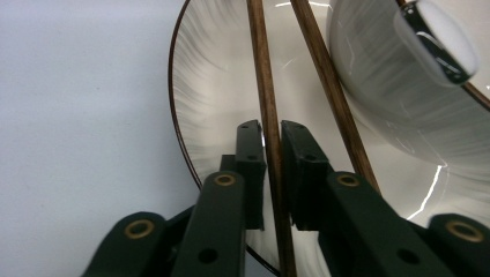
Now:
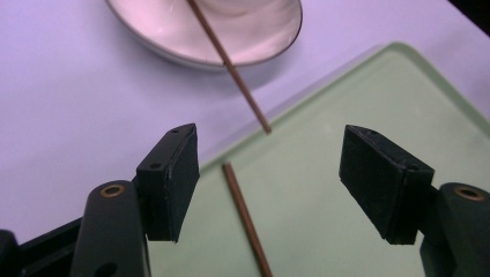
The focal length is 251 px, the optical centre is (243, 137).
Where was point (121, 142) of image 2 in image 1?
out of view
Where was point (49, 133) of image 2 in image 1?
out of view
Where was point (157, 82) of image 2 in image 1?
hidden
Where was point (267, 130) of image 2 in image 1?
out of view
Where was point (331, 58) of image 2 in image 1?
out of view
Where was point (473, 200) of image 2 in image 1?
on the gripper
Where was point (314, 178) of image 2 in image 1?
out of view
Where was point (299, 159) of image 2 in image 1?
out of view
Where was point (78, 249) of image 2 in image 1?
on the gripper
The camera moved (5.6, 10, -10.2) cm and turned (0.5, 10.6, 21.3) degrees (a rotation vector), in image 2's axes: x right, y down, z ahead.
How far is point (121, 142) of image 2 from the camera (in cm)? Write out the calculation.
Match in image 1: out of view, so can't triangulate
Depth by eye ≈ 17.6 cm
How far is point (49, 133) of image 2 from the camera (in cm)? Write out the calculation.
Match in image 1: out of view, so can't triangulate
Depth by eye ≈ 16.6 cm
